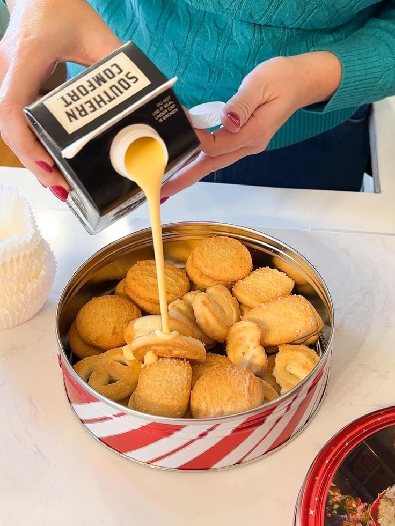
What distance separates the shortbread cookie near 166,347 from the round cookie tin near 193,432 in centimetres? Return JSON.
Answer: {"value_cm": 7.0}
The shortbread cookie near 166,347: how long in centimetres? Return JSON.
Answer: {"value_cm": 5.7}
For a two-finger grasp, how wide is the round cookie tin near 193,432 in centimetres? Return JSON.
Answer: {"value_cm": 19.1}
